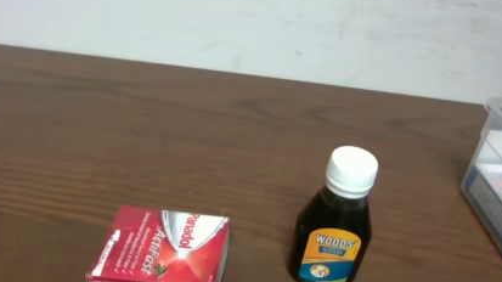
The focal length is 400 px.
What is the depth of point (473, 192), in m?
0.397
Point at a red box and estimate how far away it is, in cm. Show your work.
Pixel: (157, 269)
Edges: (101, 253), (223, 268)
Apparent size = √((223 - 101)² + (268 - 253)²) = 123 px
True size ≈ 8.3 cm
Depth = focal length × true size / apparent size = 400 × 8.3 / 123 = 27.0 cm
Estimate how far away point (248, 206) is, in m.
0.369
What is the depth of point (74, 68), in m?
0.568
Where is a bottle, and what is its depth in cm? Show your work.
Pixel: (333, 232)
Edges: (302, 211), (370, 224)
Apparent size = √((370 - 302)² + (224 - 211)²) = 69 px
True size ≈ 4.6 cm
Depth = focal length × true size / apparent size = 400 × 4.6 / 69 = 26.7 cm
